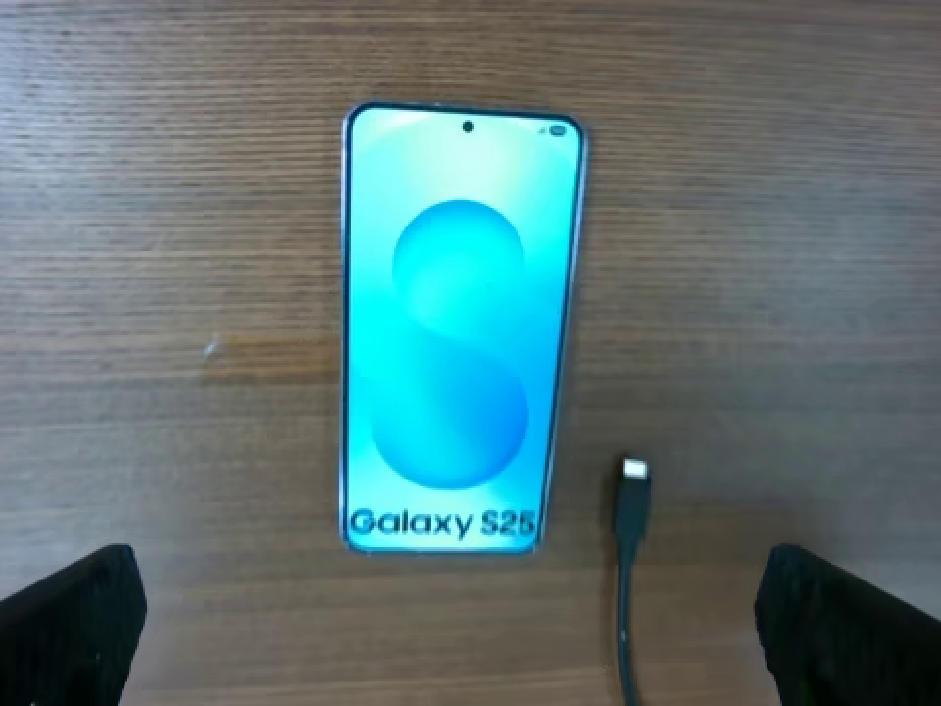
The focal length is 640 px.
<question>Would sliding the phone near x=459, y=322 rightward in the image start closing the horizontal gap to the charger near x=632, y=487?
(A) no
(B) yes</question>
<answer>B</answer>
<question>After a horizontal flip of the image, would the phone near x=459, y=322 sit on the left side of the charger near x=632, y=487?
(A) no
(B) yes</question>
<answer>A</answer>
